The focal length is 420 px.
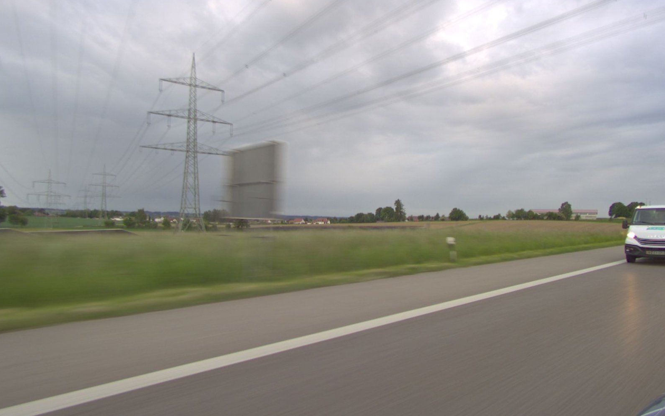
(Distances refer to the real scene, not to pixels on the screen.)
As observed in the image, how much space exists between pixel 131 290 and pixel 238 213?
4.39m

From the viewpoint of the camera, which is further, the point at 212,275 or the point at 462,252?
the point at 462,252

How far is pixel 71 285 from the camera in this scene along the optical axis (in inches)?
311

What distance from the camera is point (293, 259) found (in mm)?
11865

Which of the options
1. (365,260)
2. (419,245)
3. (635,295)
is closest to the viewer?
(635,295)

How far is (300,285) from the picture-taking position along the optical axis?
949 centimetres

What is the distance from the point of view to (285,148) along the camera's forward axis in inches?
425

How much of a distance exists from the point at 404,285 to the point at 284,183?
152 inches

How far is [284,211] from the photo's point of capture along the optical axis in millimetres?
10646

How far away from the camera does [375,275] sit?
37.2 ft

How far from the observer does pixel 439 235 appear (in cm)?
2383

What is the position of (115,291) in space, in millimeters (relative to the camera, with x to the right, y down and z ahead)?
(-4567, 1693, 8435)

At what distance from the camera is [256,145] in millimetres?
11758

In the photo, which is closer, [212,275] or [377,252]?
[212,275]

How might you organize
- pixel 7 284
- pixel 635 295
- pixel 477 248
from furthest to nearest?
pixel 477 248, pixel 635 295, pixel 7 284

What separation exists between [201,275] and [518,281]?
7.90m

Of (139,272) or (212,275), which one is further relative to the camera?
(212,275)

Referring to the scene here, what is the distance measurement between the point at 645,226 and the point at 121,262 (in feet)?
59.1

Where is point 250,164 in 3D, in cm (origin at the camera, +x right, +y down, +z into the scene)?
(-240, -122, 1203)

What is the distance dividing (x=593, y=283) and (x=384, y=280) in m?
5.01

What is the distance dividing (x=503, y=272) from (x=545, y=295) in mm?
3944

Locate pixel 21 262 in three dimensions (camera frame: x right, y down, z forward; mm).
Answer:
(-6568, 1094, 8366)

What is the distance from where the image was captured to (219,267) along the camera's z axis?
1007 centimetres
